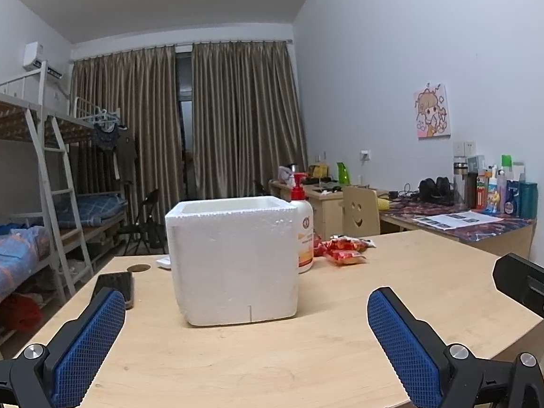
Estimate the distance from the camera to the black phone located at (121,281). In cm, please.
52.5 centimetres
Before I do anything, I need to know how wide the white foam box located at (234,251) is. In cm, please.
16.6 centimetres
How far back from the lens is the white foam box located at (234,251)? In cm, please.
37.2 centimetres
